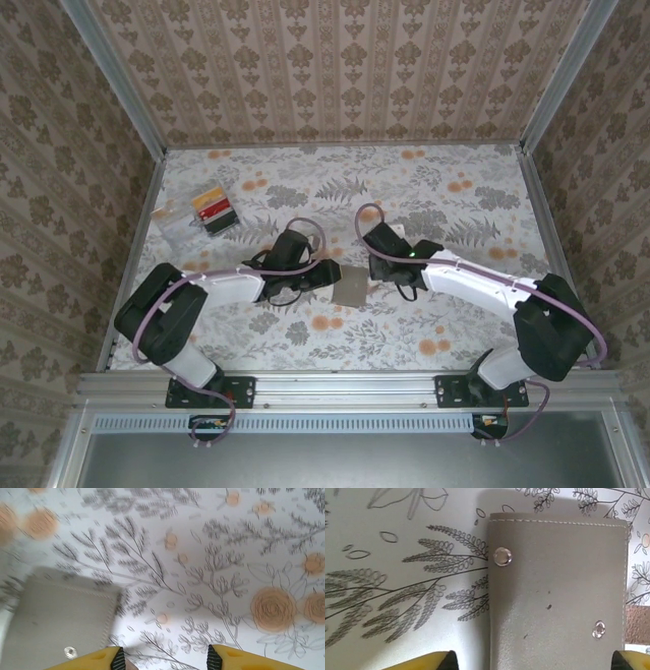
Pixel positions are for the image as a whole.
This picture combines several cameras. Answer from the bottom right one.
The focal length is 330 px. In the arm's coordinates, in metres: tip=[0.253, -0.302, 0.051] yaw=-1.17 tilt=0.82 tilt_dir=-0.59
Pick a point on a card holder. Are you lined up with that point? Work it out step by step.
Card holder: pixel (555, 614)
Going straight down, the gripper lands at: (468, 637)
Gap right in the image ~ 0.030 m
Gap up in the image ~ 0.006 m
Image right, in the arm's axes = (cos(yaw), sin(yaw)) = (cos(-1.17), sin(-1.17)) = (0.390, -0.921)
Image up, in the arm's axes = (-sin(yaw), cos(yaw)) = (0.921, 0.390)
Move = gap right * image right + gap up * image up = 0.030 * (0.390, -0.921) + 0.006 * (0.921, 0.390) = (0.017, -0.025) m
Target = tip + move = (0.253, -0.302) + (0.017, -0.025) = (0.270, -0.327) m
Length of the move = sqrt(0.017**2 + (-0.025)**2) = 0.030 m
Lined up (within 0.02 m)? 0.030 >= 0.02, so no
